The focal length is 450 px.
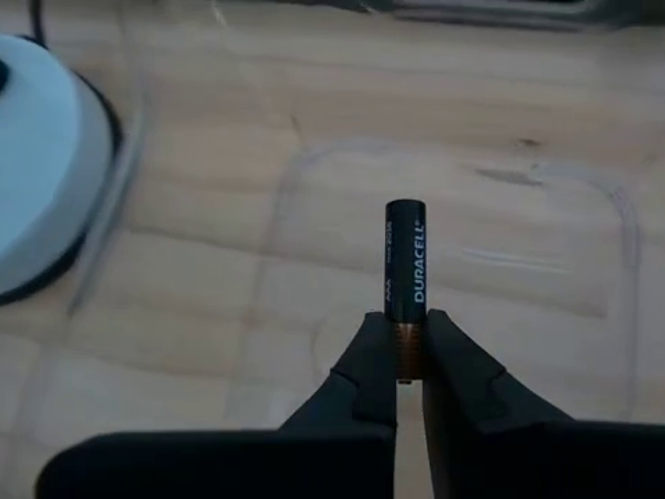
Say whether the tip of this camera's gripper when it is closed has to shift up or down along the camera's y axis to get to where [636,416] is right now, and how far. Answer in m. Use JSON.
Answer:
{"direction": "down", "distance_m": 0.038}

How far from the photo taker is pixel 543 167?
17.9cm

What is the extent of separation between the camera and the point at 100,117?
212 mm

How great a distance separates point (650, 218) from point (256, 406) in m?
0.167

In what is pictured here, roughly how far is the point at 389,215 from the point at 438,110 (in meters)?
0.104

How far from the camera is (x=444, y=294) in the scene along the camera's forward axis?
6.80 inches

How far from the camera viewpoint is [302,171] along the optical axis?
199 millimetres

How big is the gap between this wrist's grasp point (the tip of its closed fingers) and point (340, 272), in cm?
7.6

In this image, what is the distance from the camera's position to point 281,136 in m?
0.206

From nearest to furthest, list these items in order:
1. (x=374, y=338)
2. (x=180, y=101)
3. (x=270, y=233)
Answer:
(x=374, y=338) → (x=270, y=233) → (x=180, y=101)

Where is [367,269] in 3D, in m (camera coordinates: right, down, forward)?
(0.014, 0.008, 0.181)

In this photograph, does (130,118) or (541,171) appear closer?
(541,171)

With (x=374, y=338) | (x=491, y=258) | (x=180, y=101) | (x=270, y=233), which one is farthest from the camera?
(x=180, y=101)

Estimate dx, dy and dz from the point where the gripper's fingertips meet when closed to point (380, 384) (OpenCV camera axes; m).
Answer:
(-0.009, 0.002, -0.040)

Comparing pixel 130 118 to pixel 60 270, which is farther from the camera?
pixel 130 118

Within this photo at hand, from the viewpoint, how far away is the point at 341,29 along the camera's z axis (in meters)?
0.216

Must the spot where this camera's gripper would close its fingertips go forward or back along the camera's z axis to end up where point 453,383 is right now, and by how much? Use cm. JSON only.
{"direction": "back", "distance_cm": 4.0}

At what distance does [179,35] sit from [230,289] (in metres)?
0.138

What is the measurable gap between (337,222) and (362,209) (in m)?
0.012

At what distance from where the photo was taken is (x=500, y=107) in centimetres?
19.0

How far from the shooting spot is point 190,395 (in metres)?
0.180

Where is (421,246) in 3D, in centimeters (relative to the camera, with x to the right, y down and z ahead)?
(2.2, -0.1, 10.8)

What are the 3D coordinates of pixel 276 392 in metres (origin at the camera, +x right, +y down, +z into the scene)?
(-0.021, 0.055, 0.174)

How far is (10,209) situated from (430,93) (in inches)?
7.02

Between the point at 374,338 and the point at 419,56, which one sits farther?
the point at 419,56

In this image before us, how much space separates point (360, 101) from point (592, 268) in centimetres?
11.9

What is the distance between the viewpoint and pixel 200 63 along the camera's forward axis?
226 millimetres
